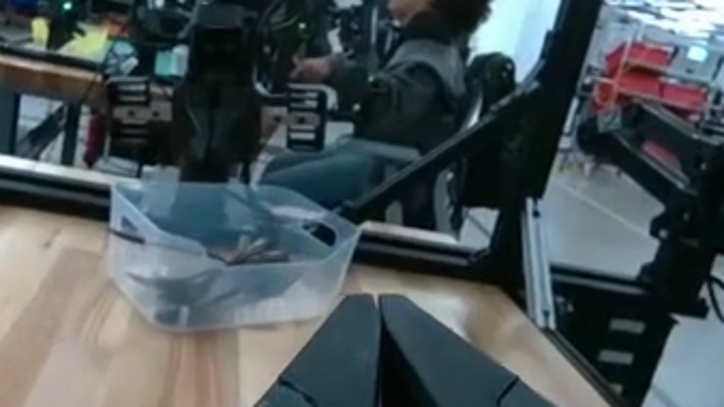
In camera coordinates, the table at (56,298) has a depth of 53.8 centimeters.
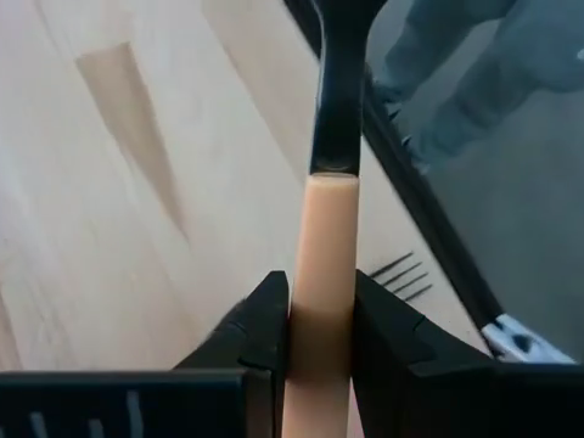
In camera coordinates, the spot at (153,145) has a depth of 21.6 centimeters.
